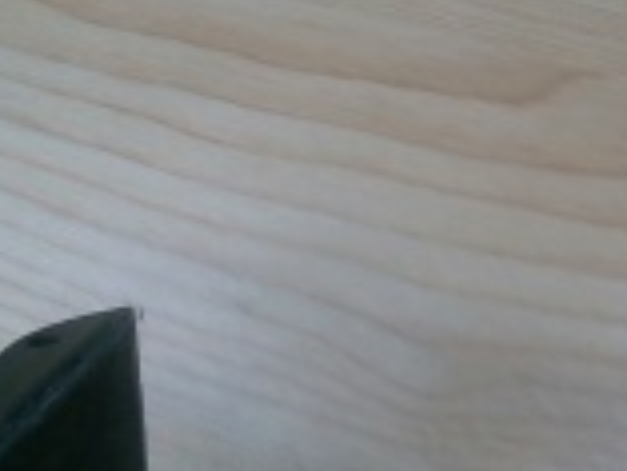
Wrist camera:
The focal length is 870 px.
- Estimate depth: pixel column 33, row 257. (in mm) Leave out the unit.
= 150
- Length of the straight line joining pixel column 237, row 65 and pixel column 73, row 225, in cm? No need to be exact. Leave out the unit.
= 5
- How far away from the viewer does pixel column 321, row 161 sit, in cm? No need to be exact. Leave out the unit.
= 16
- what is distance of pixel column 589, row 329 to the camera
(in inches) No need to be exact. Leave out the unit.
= 5
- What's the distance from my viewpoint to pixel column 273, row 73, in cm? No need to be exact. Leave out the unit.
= 17
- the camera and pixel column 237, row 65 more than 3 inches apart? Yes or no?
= yes
